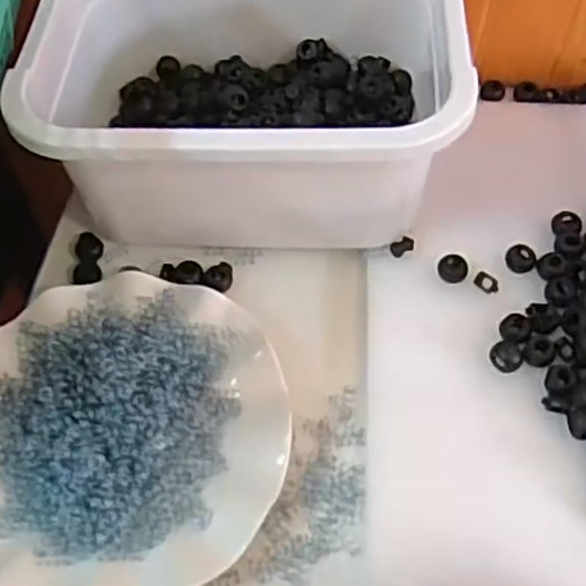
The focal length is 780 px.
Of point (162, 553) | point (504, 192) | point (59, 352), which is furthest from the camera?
point (504, 192)

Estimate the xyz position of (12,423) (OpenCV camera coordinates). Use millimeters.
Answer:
(-151, 70, 416)

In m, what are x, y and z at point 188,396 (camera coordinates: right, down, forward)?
(-0.058, 0.056, 0.427)

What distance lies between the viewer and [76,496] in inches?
15.35

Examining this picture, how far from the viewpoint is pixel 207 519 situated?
1.306ft

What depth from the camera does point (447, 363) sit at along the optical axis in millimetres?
447

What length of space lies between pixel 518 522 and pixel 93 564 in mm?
211

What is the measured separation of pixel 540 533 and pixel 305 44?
34.2 centimetres

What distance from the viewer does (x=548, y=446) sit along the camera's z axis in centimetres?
41.8

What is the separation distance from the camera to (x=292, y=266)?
19.51 inches

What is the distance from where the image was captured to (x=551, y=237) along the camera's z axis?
0.487m

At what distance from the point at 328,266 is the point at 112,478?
0.187 metres

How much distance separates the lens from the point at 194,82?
54.5 centimetres

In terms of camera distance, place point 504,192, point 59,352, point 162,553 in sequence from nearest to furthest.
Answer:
point 162,553 < point 59,352 < point 504,192

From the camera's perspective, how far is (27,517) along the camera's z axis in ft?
1.301

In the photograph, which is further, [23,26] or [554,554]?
[23,26]

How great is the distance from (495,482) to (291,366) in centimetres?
12.9

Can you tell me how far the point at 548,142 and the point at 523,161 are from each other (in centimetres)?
3.0

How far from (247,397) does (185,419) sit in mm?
35

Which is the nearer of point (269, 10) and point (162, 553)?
point (162, 553)

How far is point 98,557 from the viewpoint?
38.7 centimetres

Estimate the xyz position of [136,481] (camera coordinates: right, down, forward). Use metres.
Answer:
(-0.080, 0.096, 0.400)

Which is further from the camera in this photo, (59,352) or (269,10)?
(269,10)
